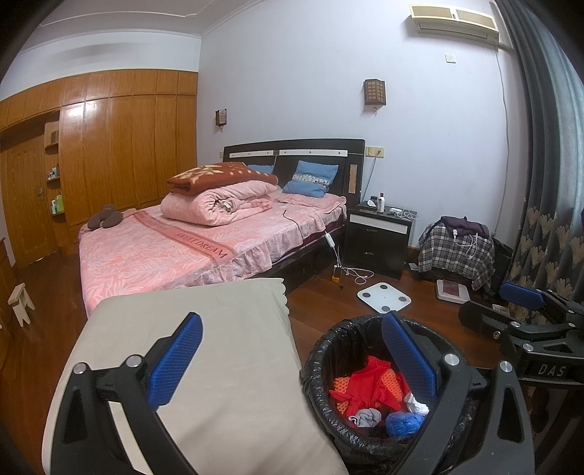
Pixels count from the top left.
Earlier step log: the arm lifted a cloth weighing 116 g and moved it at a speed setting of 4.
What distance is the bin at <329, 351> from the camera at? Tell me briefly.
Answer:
It's about 38cm away.
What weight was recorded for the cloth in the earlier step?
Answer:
The recorded weight of the cloth was 116 g.
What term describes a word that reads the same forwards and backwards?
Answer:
Such a word is called a palindrome.
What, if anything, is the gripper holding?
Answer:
Nothing
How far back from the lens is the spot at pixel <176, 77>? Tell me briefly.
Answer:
Estimated at 237cm.
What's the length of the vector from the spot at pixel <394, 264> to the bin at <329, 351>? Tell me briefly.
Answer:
Estimated: 134cm.
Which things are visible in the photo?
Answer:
The photo shows a bed with pink bedding, wooden wardrobes, a bedside cabinet, wall lamps, an air conditioner, a curtain, a pale table surface, a container of cloth items lined with a black bag, and robotic arms.
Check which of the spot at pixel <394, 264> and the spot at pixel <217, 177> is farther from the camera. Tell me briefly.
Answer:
Probably the spot at pixel <394, 264>.
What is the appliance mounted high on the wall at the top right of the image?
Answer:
An air conditioner
